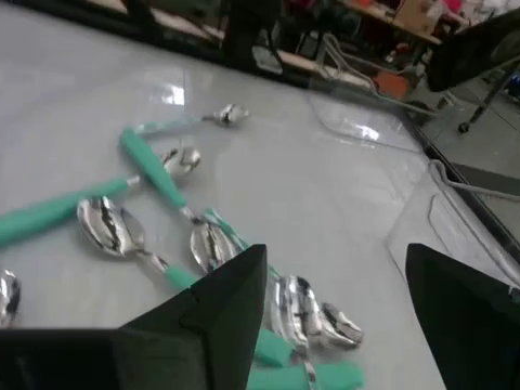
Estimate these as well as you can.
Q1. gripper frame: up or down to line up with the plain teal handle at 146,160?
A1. For pointing at the plain teal handle at 146,160, the required vertical shift in the gripper's frame is down.

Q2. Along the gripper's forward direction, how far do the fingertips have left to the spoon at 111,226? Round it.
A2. The approach depth from the fingertips to the spoon at 111,226 is about 14 cm.

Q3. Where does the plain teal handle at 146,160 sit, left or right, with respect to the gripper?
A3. To reach the plain teal handle at 146,160, the hand has to go left.

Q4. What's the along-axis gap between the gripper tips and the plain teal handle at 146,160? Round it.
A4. Counting only the direction the gripper points, the plain teal handle at 146,160 is ahead of the jaw tips by 22 cm.

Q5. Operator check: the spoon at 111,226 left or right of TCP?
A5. The lateral correction needed for the spoon at 111,226 is to the left.

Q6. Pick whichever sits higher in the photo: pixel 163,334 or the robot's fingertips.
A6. In the photo, the robot's fingertips appear higher than pixel 163,334.

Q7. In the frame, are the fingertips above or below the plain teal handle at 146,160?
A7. In the frame, the fingertips are below the plain teal handle at 146,160.

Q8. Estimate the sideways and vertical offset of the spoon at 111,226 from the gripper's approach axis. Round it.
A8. Aligning the claw with the spoon at 111,226 in gripper coordinates takes 15 cm to the left and 6 cm down.

